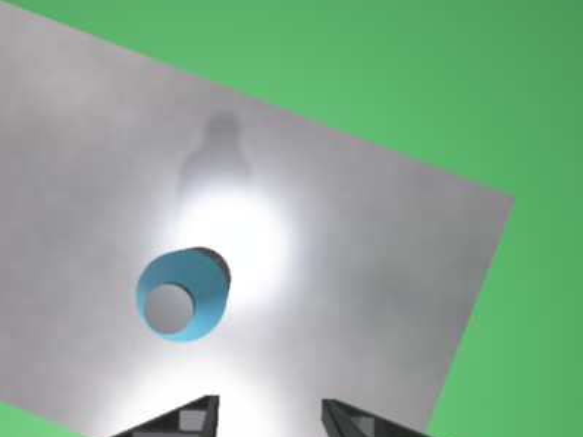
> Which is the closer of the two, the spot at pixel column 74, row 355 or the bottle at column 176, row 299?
bottle at column 176, row 299
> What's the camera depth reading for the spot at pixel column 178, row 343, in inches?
17
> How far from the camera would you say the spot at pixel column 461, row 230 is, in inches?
19
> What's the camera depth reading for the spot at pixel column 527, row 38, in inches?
19
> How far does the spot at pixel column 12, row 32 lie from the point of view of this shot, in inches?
17
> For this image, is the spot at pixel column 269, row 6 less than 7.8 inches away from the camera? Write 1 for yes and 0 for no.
0
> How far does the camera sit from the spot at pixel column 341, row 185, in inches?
18
